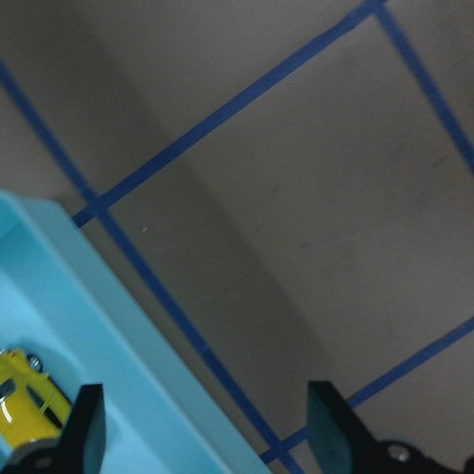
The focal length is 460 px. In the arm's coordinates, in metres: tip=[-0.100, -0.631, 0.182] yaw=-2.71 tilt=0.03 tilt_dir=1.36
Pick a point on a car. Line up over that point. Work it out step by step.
Car: at (27, 405)
Where the gripper would land: (192, 285)
Offset right in the picture ≈ -0.116 m
Offset up in the picture ≈ -0.075 m
Picture right, in the arm's axes = (cos(yaw), sin(yaw)) = (cos(-2.71), sin(-2.71)) = (-0.908, -0.418)
Picture up, in the arm's axes = (-sin(yaw), cos(yaw)) = (0.418, -0.908)
Move = offset right × picture right + offset up × picture up = -0.116 × (-0.908, -0.418) + (-0.075) × (0.418, -0.908) = (0.074, 0.117) m
Goal = tip + move = (-0.100, -0.631) + (0.074, 0.117) = (-0.026, -0.514) m
Length of the move = √(0.074² + 0.117²) = 0.138 m
Lined up before moving (within 0.02 m)? 0.138 ≥ 0.02, so no
